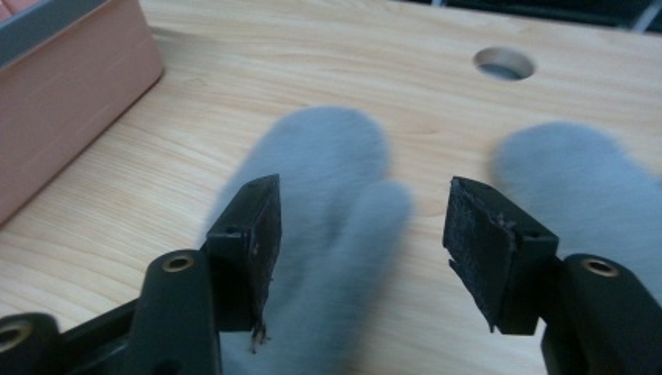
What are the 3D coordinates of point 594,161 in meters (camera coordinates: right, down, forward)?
(0.145, -0.014, 0.186)

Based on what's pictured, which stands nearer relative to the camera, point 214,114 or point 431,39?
point 214,114

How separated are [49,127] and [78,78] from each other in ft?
0.118

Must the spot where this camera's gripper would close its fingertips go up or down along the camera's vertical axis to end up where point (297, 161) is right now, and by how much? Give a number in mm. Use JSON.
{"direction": "up", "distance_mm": 22}

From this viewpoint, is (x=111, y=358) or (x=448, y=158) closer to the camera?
(x=111, y=358)

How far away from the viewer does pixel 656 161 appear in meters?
0.222

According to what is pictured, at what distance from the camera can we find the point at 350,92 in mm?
274

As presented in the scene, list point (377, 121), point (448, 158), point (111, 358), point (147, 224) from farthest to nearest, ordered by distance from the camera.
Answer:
point (377, 121)
point (448, 158)
point (147, 224)
point (111, 358)

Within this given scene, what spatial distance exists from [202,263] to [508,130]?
0.239m

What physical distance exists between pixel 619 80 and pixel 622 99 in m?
0.026

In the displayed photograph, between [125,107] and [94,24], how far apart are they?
0.062 metres

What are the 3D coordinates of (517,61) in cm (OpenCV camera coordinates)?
(16.3, -11.0, 29.5)

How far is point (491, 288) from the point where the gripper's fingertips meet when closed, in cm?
4.8

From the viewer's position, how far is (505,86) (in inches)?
10.76

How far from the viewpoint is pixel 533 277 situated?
70 millimetres

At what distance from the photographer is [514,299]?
0.072m

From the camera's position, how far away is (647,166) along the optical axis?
220 millimetres

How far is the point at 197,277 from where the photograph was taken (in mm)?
65

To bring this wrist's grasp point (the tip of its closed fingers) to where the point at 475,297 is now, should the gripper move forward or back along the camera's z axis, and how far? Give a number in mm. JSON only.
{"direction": "back", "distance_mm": 27}

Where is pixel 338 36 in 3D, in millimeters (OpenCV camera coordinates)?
(7, -144, 325)

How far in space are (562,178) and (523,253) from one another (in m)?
0.143

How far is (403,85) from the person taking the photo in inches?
10.92

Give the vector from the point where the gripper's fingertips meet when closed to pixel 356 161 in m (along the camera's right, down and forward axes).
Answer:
(0.007, -0.022, 0.095)

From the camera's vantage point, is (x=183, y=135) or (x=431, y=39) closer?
(x=183, y=135)

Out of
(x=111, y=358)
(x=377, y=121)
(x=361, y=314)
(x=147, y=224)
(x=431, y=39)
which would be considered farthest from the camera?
(x=431, y=39)

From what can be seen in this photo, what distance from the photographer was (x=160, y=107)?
0.268m
